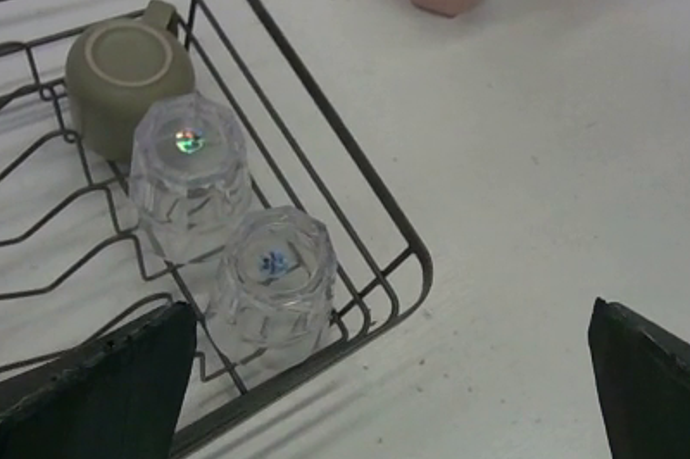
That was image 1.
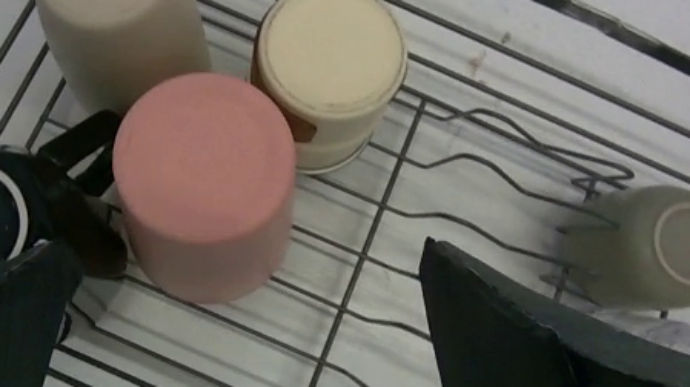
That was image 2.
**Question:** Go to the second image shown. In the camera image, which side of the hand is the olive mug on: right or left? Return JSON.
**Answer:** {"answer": "right"}

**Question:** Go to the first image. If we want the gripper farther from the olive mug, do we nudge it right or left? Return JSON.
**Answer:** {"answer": "right"}

